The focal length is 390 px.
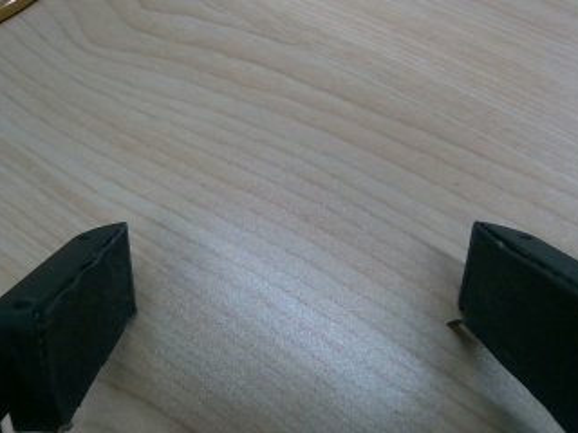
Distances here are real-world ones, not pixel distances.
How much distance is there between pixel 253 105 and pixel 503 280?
88 millimetres

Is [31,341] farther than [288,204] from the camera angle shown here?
No

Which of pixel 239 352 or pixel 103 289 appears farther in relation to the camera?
pixel 239 352

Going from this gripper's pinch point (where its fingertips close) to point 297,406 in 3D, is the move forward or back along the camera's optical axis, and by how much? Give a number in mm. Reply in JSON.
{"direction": "back", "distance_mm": 21}

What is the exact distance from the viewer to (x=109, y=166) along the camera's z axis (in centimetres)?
11.7

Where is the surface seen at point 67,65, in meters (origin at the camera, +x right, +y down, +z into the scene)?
(-0.079, -0.054, 0.133)

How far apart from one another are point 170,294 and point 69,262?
3.6cm

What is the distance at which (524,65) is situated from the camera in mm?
140

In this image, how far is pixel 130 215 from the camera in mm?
110

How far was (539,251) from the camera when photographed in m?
0.074

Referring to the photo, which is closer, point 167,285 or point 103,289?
point 103,289

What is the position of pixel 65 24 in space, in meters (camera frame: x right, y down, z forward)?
(-0.085, -0.073, 0.142)

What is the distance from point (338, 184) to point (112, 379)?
80 millimetres

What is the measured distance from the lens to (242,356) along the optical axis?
0.096m

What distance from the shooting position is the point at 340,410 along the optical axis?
0.092 m

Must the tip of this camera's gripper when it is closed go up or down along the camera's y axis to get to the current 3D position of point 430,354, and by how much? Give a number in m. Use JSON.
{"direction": "down", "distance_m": 0.025}

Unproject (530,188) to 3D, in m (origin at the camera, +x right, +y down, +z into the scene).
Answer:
(0.070, -0.008, 0.119)

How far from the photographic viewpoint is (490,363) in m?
0.098

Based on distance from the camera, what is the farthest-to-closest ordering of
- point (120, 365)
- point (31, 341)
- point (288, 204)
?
point (288, 204)
point (120, 365)
point (31, 341)

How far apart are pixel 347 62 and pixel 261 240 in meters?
0.073

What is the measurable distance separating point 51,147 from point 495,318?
0.426 ft

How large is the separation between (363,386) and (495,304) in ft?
0.117

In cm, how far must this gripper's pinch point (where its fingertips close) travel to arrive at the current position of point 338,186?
2.2

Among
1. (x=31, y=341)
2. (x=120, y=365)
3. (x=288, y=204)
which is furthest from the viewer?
(x=288, y=204)

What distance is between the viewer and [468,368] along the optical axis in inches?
3.83

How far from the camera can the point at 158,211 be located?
0.111 meters

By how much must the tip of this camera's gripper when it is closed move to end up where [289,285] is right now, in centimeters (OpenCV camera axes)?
(-0.1, 1.0, -0.9)
